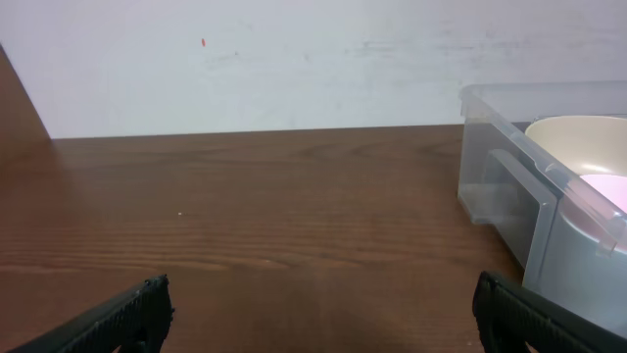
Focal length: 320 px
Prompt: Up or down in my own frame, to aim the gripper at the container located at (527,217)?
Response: down

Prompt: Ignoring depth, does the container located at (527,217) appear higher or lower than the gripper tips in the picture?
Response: higher

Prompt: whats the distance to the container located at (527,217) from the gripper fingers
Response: 10.4 inches

